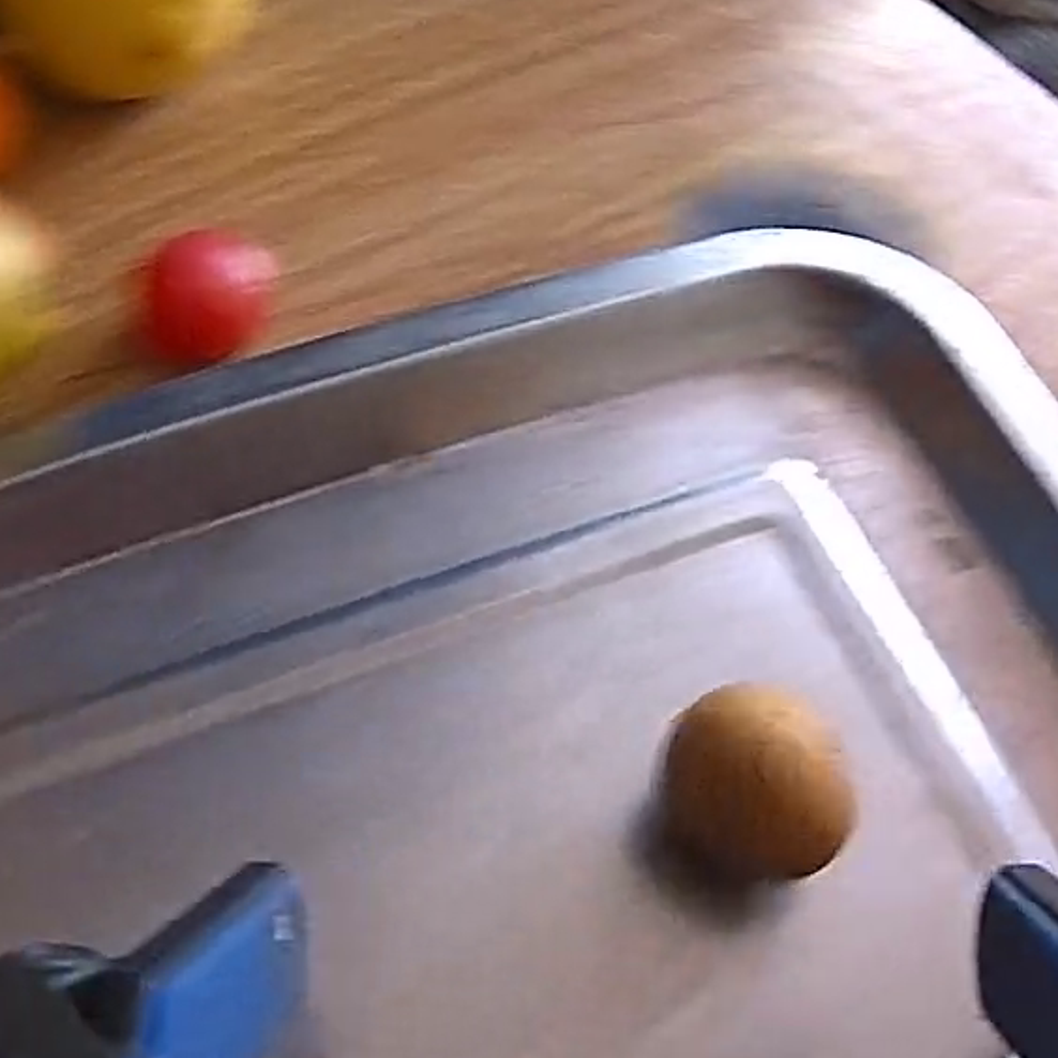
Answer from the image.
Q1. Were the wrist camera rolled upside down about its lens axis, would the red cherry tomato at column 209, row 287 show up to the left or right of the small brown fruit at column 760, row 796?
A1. right

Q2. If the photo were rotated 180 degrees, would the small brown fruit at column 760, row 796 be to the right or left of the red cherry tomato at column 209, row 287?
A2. left

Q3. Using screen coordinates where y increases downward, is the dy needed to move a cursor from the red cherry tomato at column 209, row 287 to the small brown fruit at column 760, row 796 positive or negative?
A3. positive

